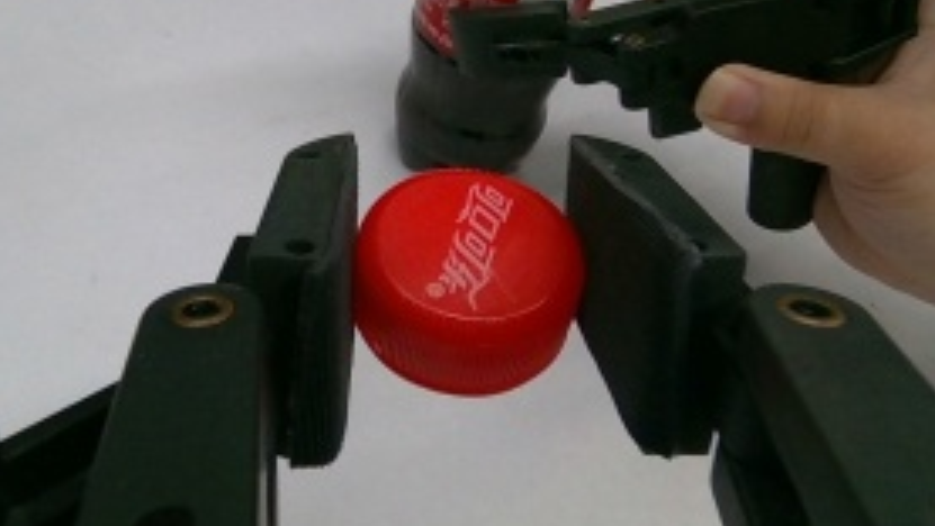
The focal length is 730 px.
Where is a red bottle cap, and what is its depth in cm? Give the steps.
Position in the image: (467, 281)
Opposite edges: (469, 170), (469, 396)
Apparent size = 396 - 170 = 226 px
Real size ≈ 3.2 cm
Depth = focal length * real size / apparent size = 730 * 3.2 / 226 = 10.3 cm
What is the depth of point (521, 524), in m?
0.216
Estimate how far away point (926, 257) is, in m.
0.224
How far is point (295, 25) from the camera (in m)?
0.360
